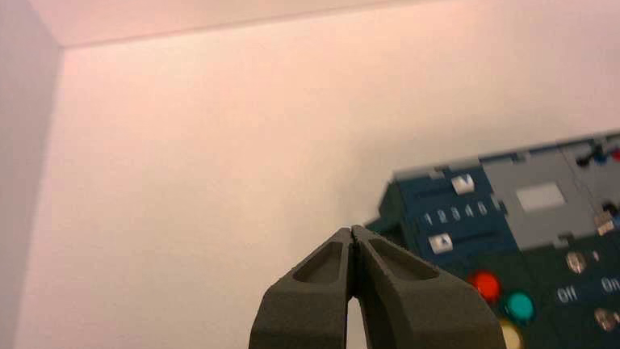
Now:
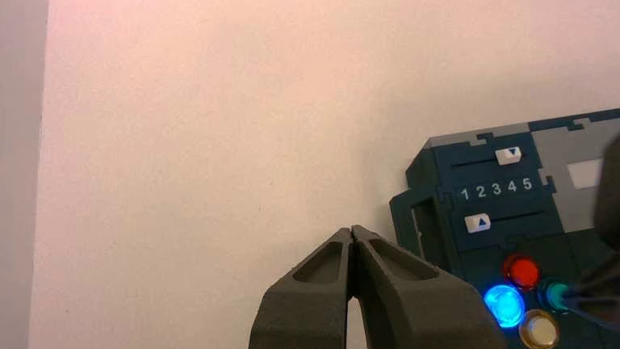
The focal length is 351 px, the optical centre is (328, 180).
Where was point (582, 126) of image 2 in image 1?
[524, 158]
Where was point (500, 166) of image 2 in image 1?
[457, 194]
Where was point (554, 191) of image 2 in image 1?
[505, 212]
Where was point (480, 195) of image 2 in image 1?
[442, 220]
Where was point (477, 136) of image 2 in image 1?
[435, 169]
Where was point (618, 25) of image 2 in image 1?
[548, 80]
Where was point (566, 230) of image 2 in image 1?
[520, 247]
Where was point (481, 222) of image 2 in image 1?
[443, 242]
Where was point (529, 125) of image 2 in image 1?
[479, 159]
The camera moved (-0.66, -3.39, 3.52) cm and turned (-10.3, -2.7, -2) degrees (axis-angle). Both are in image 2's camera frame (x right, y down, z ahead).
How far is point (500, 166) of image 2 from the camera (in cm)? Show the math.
Match in image 1: (457, 194)
Lens distortion: small
Without the rotation = (457, 194) rotated by (10.3, 2.7, 2) degrees = (478, 135)
Parallax in y = 135 − 166 = -31 px
Pixels from centre = 135 − 180 = -45 px
Depth = (focal length × move down − pixels from centre × move ahead) ÷ parallax = (351 × (-3.39) − (-45) × 3.52) ÷ (-31) = (-1189.89 − (-158.4)) ÷ (-31) = -1031.49 ÷ (-31) = 33.3 cm
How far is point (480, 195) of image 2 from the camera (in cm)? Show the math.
Match in image 1: (442, 220)
Lens distortion: small
Without the rotation = (442, 220) rotated by (10.3, 2.7, 2) degrees = (460, 161)
Parallax in y = 161 − 195 = -34 px
Pixels from centre = 161 − 180 = -19 px
Depth = (focal length × move down − pixels from centre × move ahead) ÷ parallax = (351 × (-3.39) − (-19) × 3.52) ÷ (-34) = (-1189.89 − (-66.88)) ÷ (-34) = -1123.01 ÷ (-34) = 33.0 cm
